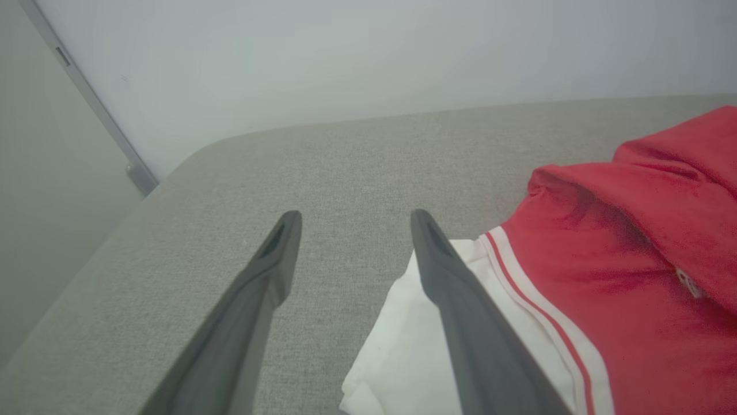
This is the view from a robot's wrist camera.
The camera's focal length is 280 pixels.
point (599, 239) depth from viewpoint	186mm.
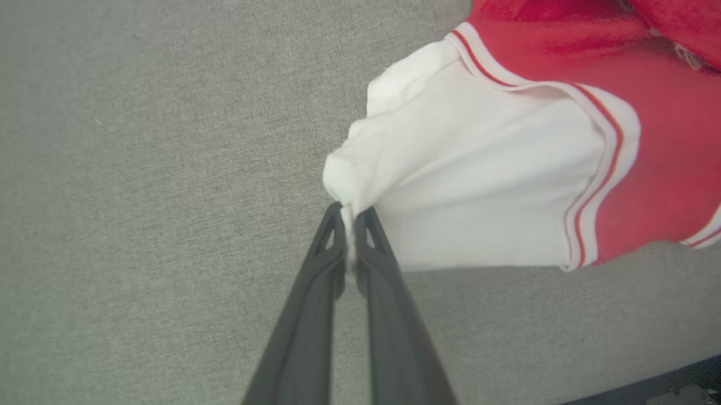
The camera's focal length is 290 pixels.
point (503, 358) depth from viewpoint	168mm.
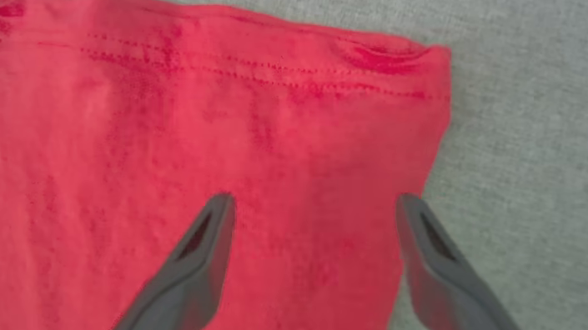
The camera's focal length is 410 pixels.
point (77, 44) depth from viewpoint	162mm.
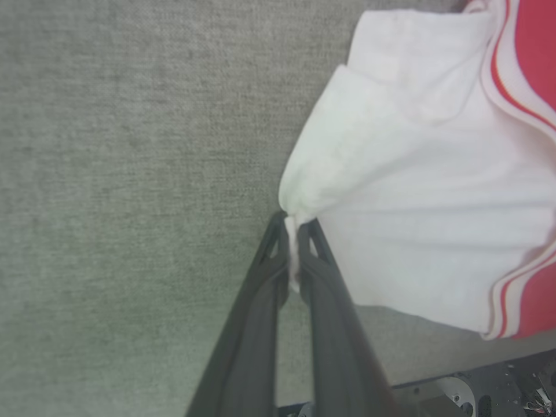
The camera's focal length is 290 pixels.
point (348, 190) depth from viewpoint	101mm.
